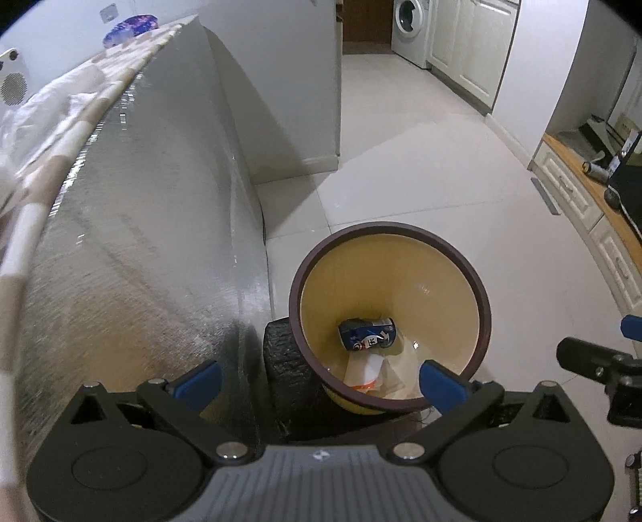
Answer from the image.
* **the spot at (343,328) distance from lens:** 21 inches
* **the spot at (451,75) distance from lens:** 62 inches
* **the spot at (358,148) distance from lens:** 50 inches
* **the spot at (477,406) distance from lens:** 3 inches
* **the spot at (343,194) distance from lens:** 44 inches
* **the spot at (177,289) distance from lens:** 10 inches
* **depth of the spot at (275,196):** 44 inches
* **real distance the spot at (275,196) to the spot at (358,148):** 19 inches
